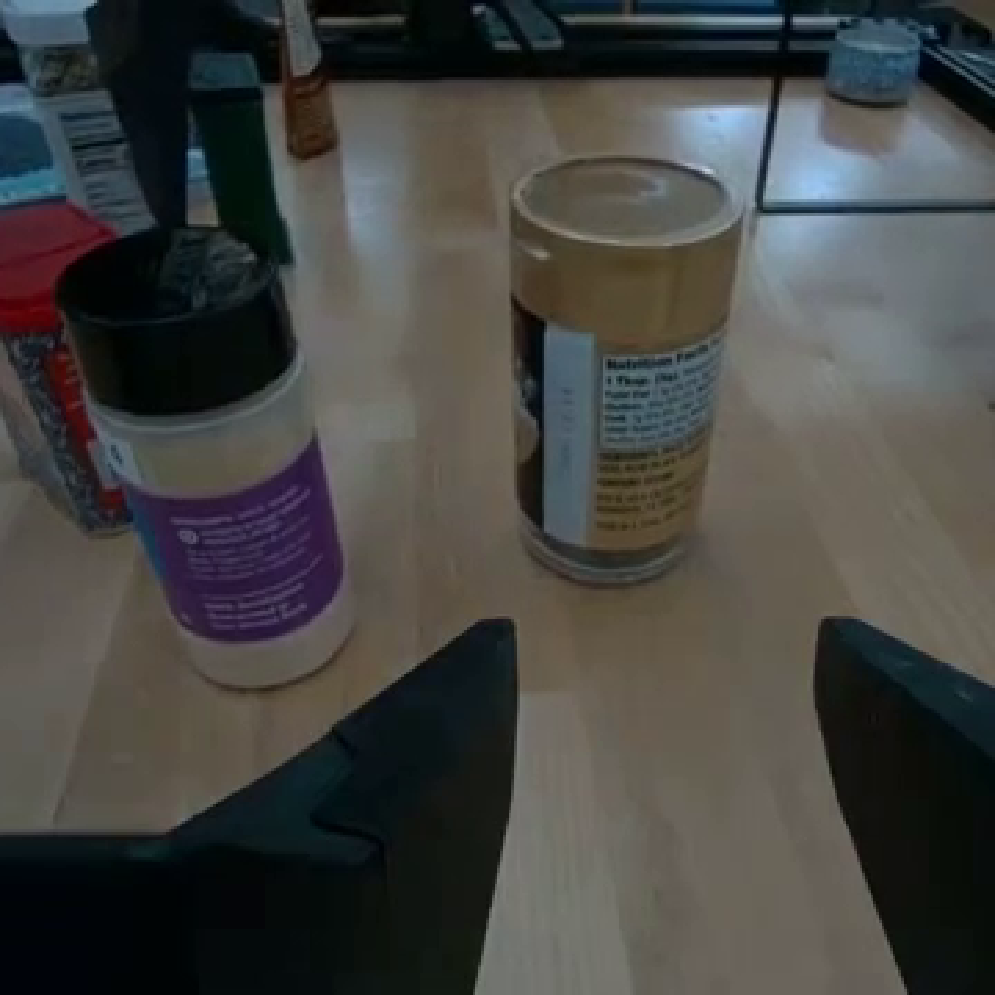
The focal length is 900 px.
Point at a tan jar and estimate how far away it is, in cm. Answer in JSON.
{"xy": [628, 366], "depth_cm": 22.4}
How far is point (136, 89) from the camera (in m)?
0.26
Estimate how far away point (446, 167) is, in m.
0.53
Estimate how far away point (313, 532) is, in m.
0.21
